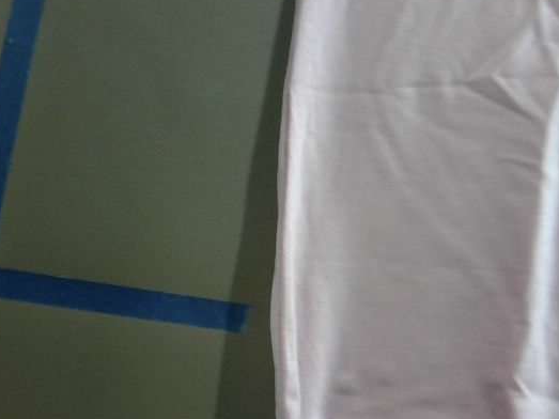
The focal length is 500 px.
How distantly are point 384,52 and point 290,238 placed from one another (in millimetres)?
79

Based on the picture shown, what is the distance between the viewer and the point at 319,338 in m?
0.179

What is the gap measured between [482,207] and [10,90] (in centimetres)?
17.6

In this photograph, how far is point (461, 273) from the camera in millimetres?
190

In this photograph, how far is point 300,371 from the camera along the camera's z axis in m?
0.177

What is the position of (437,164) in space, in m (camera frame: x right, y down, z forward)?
(0.059, -0.017, 0.190)

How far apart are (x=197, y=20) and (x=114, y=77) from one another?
0.117ft

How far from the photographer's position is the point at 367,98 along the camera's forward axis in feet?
0.617

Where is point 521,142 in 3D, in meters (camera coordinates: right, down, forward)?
(0.093, -0.026, 0.195)

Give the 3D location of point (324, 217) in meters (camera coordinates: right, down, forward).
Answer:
(0.016, 0.003, 0.183)

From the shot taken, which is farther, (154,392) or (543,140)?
(543,140)

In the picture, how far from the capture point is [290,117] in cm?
18.2

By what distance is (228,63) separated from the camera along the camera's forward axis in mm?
179

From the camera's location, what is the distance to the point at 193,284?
173 mm

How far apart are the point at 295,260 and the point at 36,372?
0.096 m

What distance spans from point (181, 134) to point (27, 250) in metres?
0.066

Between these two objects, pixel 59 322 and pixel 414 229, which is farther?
pixel 414 229

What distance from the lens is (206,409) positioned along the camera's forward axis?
6.77 inches

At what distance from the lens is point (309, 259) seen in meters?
0.181

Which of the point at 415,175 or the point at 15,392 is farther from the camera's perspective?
the point at 415,175

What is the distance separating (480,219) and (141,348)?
0.436ft
